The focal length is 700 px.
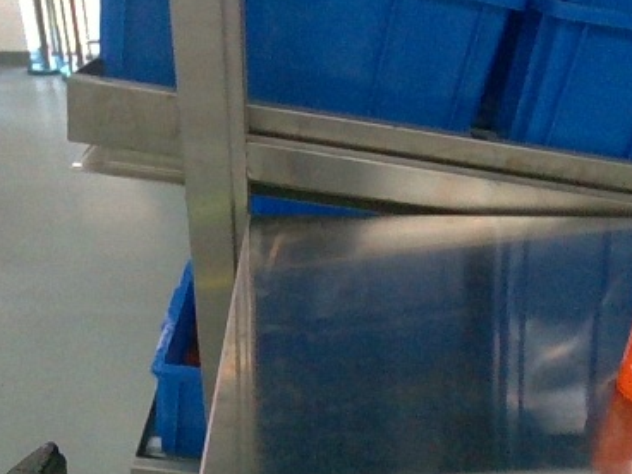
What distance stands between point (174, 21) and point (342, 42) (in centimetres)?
22.6

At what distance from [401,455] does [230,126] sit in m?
0.41

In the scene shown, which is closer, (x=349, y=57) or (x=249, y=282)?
(x=249, y=282)

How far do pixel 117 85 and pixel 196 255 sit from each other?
19.2 centimetres

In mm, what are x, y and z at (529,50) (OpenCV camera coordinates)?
(234, -204, 794)

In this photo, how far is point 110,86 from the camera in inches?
28.73

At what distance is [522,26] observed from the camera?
0.82 meters

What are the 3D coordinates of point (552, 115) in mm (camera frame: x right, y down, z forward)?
(263, -134, 800)

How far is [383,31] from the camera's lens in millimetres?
812

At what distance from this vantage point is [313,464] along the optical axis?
387 mm

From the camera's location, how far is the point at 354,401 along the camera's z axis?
0.45 meters

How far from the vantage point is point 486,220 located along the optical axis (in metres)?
0.74

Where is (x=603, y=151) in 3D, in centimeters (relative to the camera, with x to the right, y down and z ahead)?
(32.9, -9.7, 81.7)

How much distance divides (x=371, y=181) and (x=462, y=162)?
111mm

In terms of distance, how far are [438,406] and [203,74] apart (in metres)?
0.40

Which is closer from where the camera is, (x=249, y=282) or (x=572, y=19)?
(x=249, y=282)

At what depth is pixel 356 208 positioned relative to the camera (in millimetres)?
780

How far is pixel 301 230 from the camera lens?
70.1cm

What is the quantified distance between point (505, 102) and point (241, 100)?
13.45 inches

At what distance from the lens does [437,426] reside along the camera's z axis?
1.390 feet

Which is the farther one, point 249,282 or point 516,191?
point 516,191
